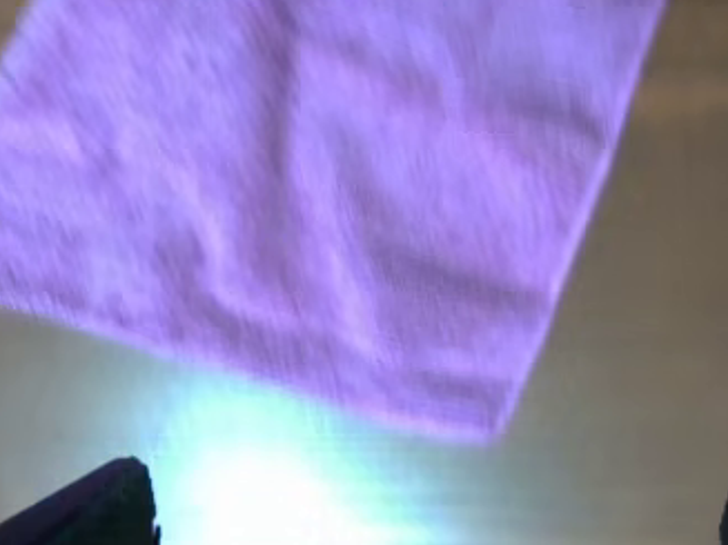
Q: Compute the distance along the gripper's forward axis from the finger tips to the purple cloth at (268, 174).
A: 19.5 centimetres.
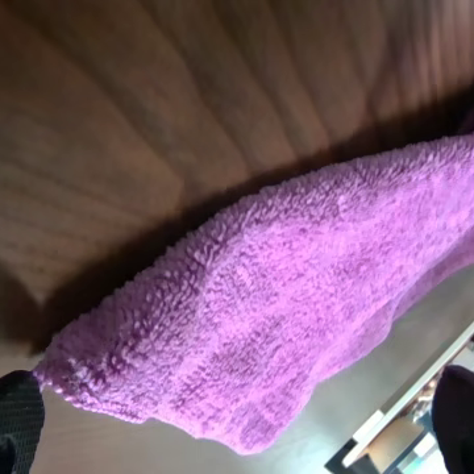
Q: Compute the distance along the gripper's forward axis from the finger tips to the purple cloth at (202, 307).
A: 2.5 centimetres.
